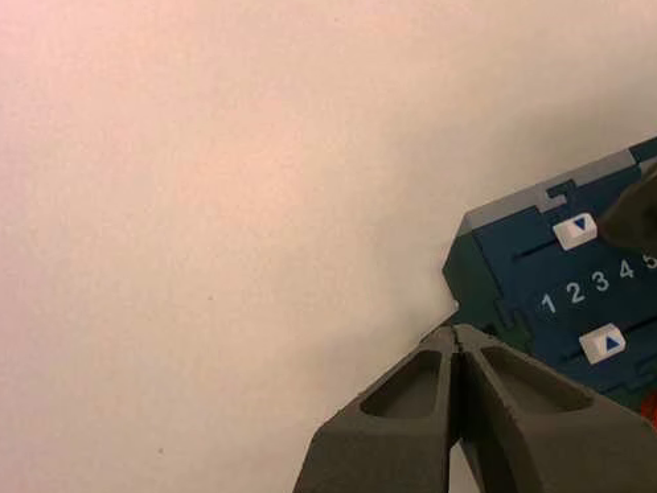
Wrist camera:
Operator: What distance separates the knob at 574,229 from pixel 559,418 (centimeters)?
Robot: approx. 22.1 cm
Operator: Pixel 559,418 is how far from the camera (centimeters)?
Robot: approx. 8.1 cm
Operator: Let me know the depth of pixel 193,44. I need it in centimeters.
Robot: approx. 42.7 cm
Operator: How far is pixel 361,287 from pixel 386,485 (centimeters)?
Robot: approx. 30.1 cm
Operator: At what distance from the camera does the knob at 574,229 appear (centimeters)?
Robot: approx. 27.9 cm
